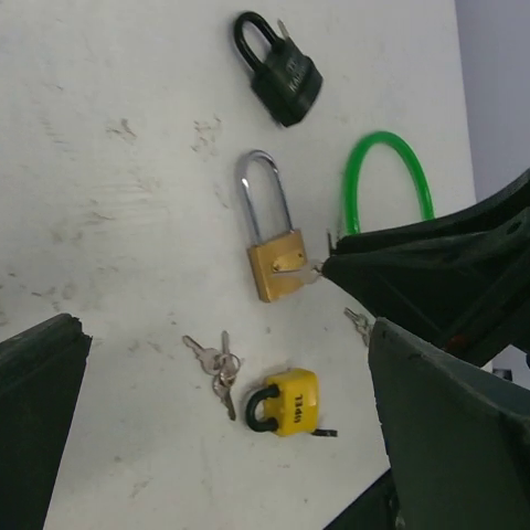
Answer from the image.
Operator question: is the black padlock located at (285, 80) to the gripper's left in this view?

No

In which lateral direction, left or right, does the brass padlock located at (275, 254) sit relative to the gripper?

Right

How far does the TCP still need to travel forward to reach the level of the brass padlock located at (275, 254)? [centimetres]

16.6 cm

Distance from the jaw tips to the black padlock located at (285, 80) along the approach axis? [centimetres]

27.0 cm

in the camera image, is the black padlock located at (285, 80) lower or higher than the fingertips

Higher

